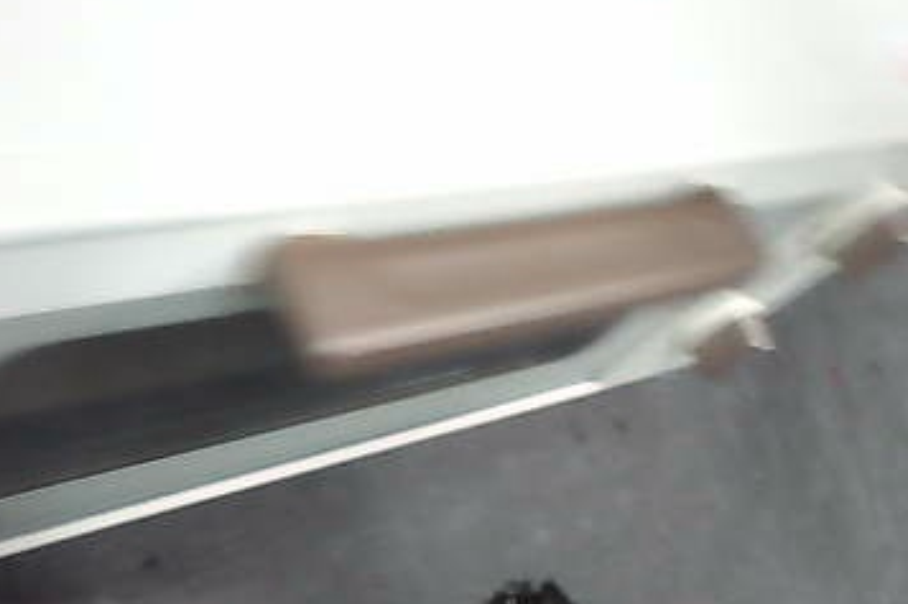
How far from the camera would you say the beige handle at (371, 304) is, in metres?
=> 0.209 metres
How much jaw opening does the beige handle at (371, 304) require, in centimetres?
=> 2.5 centimetres
